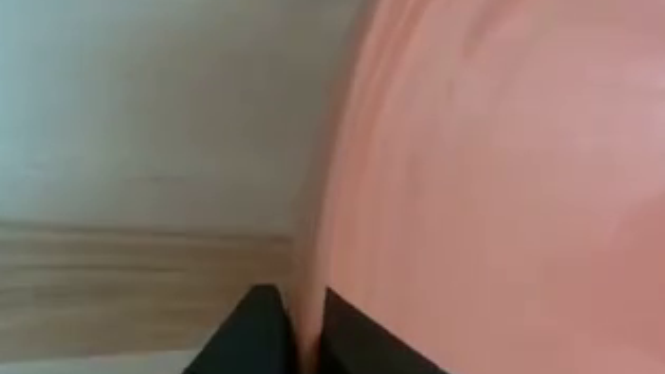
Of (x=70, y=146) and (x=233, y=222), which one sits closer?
(x=70, y=146)

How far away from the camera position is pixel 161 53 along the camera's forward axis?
0.574ft

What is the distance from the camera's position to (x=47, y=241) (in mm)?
152

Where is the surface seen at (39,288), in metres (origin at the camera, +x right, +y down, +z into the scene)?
(-0.068, 0.023, 0.150)

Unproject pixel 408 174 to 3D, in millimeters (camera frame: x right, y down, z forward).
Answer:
(13, -2, 124)

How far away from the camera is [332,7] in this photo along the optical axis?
21.4 cm

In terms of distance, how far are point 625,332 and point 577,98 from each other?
0.170 feet

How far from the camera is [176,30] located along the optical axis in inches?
7.02

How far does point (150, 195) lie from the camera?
0.558 ft

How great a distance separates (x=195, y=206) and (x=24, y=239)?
46 mm

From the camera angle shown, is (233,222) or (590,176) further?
(233,222)

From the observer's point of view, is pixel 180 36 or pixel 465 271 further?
pixel 180 36

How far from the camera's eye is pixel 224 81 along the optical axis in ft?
0.61

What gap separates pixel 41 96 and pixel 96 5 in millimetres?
28

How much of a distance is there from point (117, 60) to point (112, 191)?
33 millimetres

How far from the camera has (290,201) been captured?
19.9 centimetres

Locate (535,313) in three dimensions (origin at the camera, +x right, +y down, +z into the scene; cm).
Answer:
(3.9, 2.5, 14.3)

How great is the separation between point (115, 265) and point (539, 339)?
0.318ft

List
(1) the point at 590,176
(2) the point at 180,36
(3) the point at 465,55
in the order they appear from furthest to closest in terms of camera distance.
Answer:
(2) the point at 180,36, (1) the point at 590,176, (3) the point at 465,55

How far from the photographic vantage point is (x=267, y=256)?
192mm

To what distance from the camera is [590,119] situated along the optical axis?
146mm

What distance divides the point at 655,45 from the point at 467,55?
49 millimetres

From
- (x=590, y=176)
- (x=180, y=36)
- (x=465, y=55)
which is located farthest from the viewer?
(x=180, y=36)
